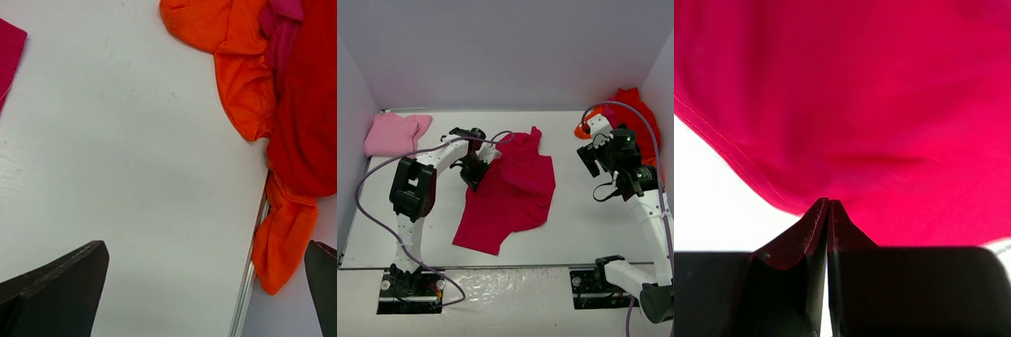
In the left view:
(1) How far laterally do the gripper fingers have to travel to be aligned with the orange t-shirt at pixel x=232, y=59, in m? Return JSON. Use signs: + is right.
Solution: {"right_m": 0.037}
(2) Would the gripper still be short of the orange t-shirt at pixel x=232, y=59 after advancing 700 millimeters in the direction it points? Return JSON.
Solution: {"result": false}
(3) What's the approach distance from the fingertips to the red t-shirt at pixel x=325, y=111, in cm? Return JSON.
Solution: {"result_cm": 29.0}
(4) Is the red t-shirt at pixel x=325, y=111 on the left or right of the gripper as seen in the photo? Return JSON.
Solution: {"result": "right"}
